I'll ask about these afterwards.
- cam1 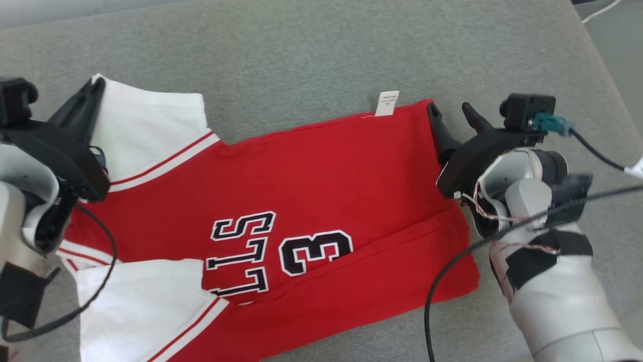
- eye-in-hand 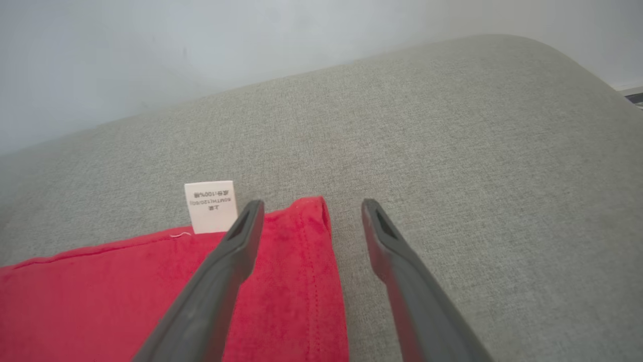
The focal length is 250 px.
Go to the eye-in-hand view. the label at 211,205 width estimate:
2.4 centimeters
